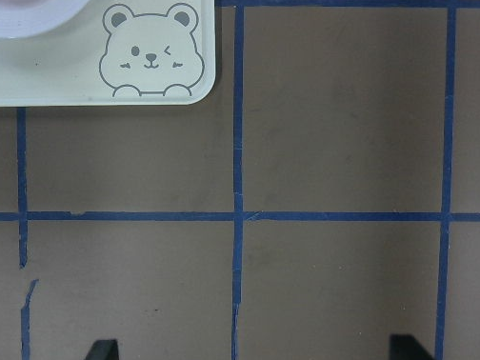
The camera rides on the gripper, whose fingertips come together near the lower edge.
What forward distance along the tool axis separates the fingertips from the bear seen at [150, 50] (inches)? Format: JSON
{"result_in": 13.8}
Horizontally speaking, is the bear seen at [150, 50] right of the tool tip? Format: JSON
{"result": false}
